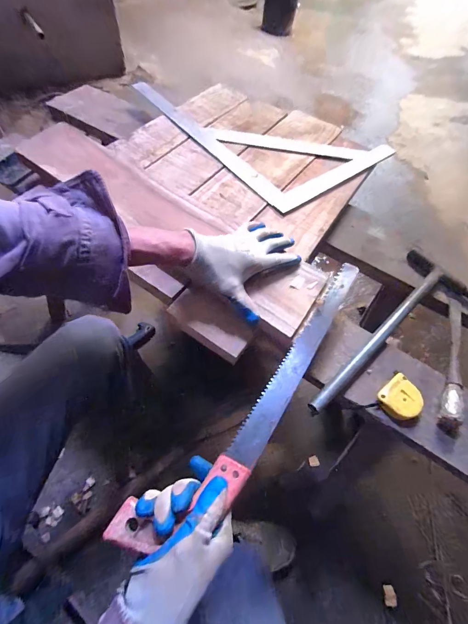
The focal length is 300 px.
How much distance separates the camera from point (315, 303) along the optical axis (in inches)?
18.18

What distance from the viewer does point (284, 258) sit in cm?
47.3

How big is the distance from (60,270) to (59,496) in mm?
703

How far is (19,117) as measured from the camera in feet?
4.603

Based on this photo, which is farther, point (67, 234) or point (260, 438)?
point (260, 438)

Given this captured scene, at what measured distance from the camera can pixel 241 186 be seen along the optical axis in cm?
63.0

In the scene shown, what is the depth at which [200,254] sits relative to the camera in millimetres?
409

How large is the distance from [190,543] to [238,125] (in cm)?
83.6

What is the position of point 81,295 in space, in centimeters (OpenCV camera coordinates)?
(-18.1, -2.0, 35.0)

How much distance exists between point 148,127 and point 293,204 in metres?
0.407

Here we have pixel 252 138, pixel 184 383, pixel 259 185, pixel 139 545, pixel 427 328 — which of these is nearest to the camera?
pixel 139 545

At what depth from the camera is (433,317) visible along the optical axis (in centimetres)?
108.4

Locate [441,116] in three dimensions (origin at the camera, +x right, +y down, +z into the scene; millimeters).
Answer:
(1358, -1279, 1937)

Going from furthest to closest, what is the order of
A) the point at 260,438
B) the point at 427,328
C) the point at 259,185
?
1. the point at 427,328
2. the point at 259,185
3. the point at 260,438

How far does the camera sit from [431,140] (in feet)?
6.095

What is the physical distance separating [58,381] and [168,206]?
0.352 metres

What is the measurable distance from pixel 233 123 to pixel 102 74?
140.2cm

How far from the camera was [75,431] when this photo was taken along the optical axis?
2.630 ft

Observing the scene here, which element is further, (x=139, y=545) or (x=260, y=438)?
(x=260, y=438)

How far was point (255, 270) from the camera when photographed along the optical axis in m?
0.443

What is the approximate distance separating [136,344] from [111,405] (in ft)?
0.744

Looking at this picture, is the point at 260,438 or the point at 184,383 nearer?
the point at 260,438

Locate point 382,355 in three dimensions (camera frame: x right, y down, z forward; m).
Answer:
(0.247, 0.073, 0.491)
